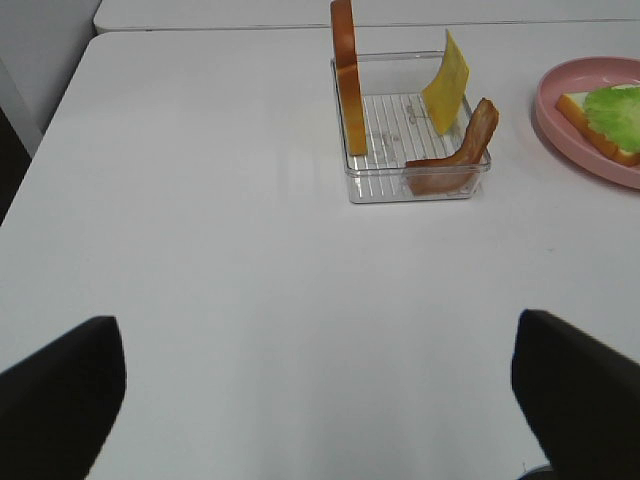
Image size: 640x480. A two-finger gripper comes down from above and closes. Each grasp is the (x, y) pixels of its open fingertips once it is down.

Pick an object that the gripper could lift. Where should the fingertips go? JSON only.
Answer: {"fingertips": [[399, 157], [430, 198]]}

